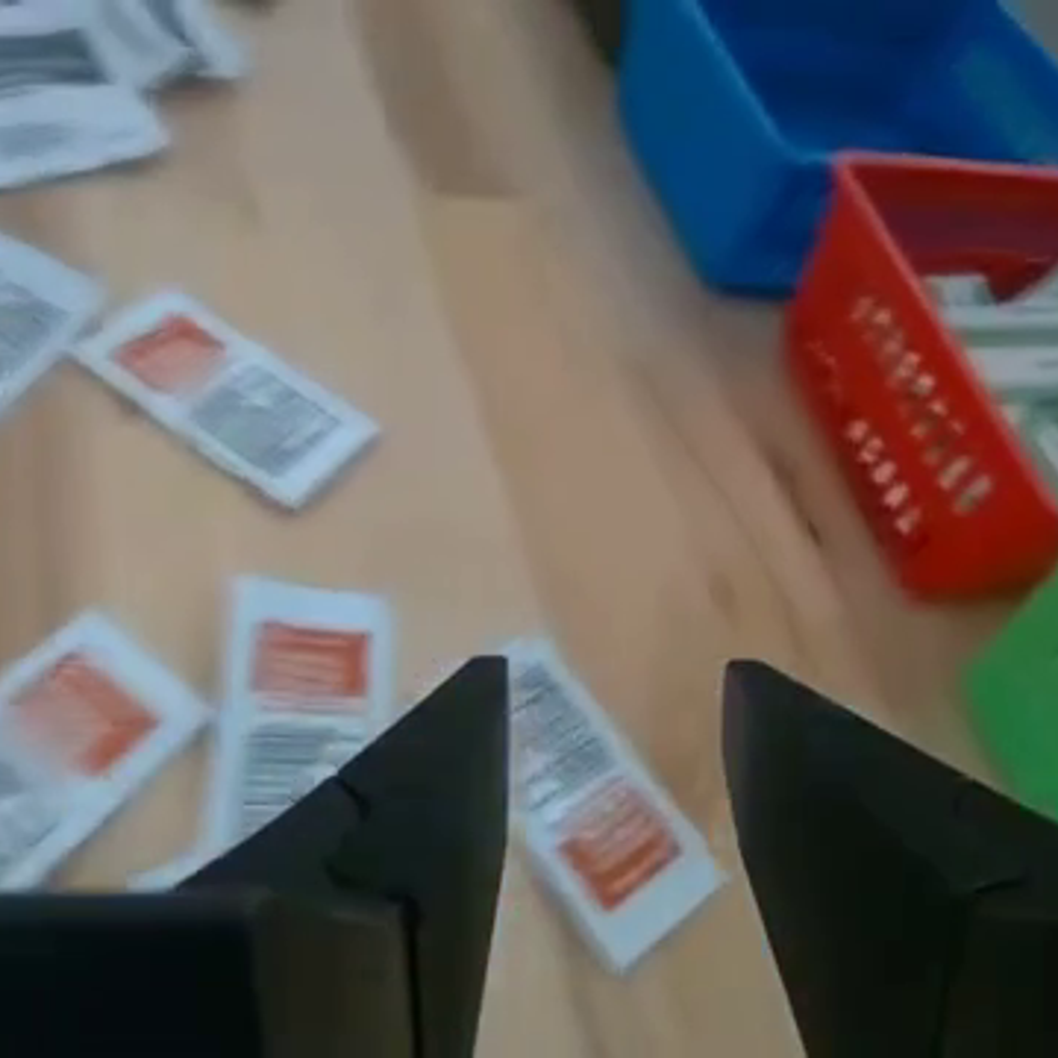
Next, the distance between the blue bin at pixel (733, 89) and the white packet at pixel (263, 421).
A. 228 mm
B. 149 mm
B.
The white packet at pixel (263, 421) — real length?
A. 63 mm
B. 110 mm
A.
Camera-to-blue bin at pixel (733, 89) range?
A. 165 mm
B. 250 mm
B.
how far away is the white packet at pixel (263, 421) from the camera in this shot
A. 388 mm
B. 214 mm
B.
